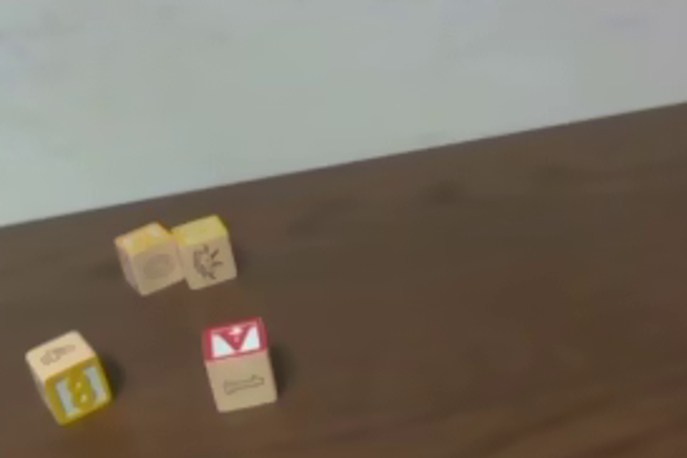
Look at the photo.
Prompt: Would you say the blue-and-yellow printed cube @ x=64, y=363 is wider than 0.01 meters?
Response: yes

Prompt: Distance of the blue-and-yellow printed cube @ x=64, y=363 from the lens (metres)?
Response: approximately 0.395 meters

